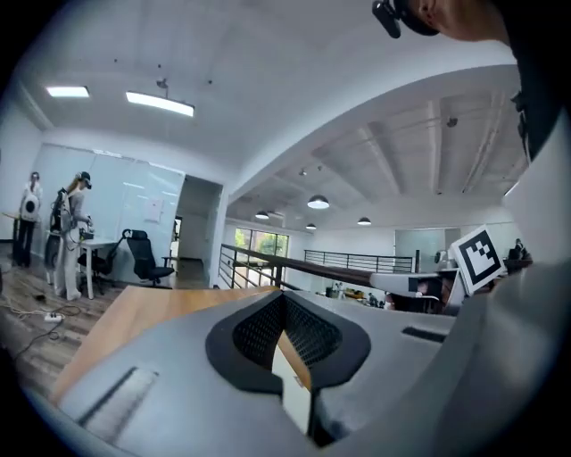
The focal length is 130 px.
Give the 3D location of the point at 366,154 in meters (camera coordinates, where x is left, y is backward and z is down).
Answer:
(-2.198, -2.979, -1.860)

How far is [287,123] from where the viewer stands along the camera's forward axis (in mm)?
1564

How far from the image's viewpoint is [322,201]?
115.84 inches

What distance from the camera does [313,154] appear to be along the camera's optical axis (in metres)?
3.318

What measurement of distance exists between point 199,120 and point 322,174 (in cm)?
369.0

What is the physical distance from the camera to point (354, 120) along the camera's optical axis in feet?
2.856

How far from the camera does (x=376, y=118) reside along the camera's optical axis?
0.788 meters

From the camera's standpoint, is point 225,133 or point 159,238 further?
point 225,133

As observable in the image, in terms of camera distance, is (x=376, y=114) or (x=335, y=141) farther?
(x=335, y=141)

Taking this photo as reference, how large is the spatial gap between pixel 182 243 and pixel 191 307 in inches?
212.89

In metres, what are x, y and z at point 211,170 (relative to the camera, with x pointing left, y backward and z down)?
(1.619, -2.701, -1.225)

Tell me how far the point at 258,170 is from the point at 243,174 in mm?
826

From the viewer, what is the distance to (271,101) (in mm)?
1964

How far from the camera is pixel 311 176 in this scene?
4.241 meters

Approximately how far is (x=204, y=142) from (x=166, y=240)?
2340 mm

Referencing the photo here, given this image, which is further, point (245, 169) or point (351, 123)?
point (245, 169)

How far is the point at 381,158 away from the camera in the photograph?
2.951 metres

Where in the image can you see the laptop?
(290, 376)
